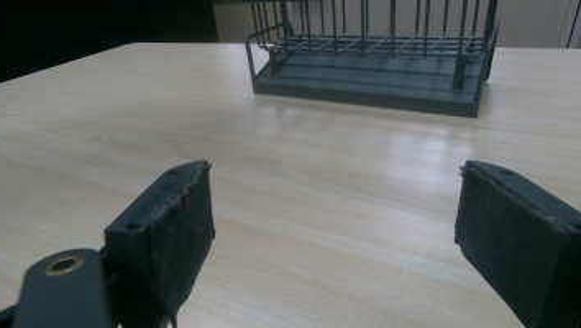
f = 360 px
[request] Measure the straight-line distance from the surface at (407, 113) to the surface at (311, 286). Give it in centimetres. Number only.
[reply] 20
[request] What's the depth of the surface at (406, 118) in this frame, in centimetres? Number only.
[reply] 31
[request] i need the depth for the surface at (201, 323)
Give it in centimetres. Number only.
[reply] 16
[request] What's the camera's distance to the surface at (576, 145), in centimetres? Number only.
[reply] 24
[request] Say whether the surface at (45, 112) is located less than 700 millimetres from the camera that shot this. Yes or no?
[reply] yes
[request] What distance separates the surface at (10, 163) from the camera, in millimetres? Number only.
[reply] 312
